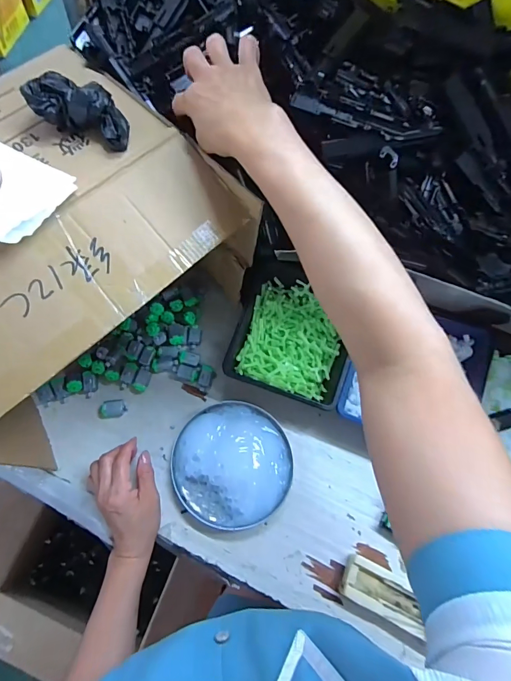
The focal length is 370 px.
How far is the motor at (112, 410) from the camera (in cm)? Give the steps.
Endpoints: (98, 410), (126, 407)
Actual size ≈ 3.8 cm
Apparent size = √((126 − 98)² + (410 − 407)²) = 28 px
Depth = focal length × actual size / apparent size = 370 × 3.8 / 28 = 50.2 cm
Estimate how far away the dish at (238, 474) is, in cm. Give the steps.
Endpoints: (231, 400), (231, 531)
Actual size ≈ 15.9 cm
Apparent size = 531 − 400 = 131 px
Depth = focal length × actual size / apparent size = 370 × 15.9 / 131 = 44.9 cm
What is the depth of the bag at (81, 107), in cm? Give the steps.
Endpoints: (20, 87), (129, 130)
Actual size ≈ 10.8 cm
Apparent size = √((129 − 20)² + (130 − 87)²) = 117 px
Depth = focal length × actual size / apparent size = 370 × 10.8 / 117 = 34.2 cm
